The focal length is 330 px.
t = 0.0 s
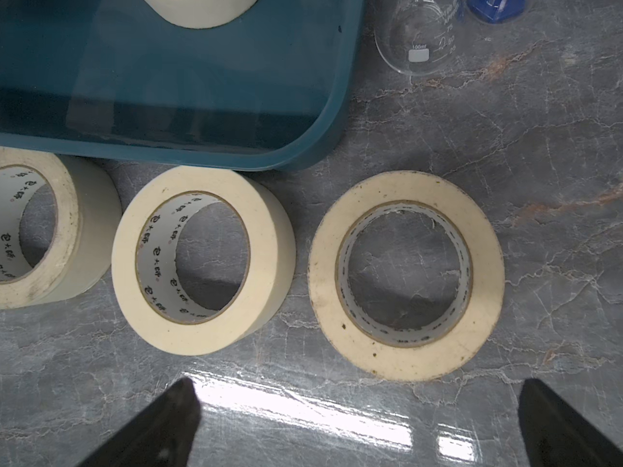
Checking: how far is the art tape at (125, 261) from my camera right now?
Approx. 23.9 cm
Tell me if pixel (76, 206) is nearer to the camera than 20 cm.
No
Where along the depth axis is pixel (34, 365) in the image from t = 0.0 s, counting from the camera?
Approx. 30.0 cm
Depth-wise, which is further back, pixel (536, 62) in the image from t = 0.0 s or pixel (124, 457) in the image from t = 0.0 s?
Pixel (536, 62) in the image from t = 0.0 s
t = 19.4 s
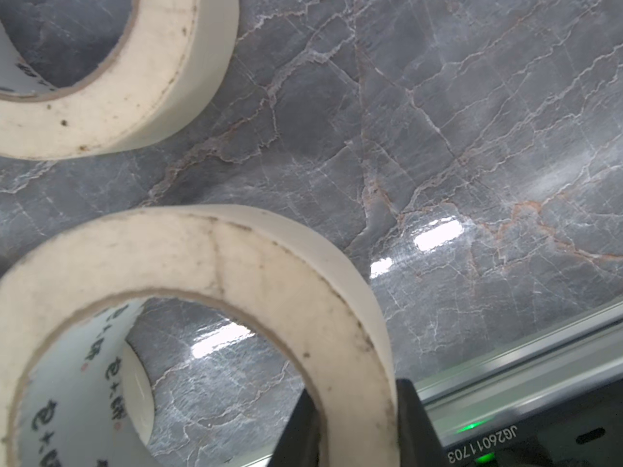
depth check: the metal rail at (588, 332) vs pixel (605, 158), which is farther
The metal rail at (588, 332)
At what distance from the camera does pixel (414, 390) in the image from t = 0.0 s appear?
Approx. 21.9 cm
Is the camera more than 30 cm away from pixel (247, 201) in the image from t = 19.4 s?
No
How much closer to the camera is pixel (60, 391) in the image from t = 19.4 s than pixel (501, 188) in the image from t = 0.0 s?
10.9 cm
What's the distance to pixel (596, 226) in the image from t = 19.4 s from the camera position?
Approx. 14.3 cm
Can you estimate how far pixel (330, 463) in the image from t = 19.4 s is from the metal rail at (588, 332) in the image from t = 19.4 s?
Approx. 16.6 cm
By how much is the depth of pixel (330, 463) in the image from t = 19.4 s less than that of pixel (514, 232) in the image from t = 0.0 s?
12.6 cm
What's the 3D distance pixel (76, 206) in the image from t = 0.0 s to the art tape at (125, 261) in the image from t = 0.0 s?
Approx. 5.6 cm
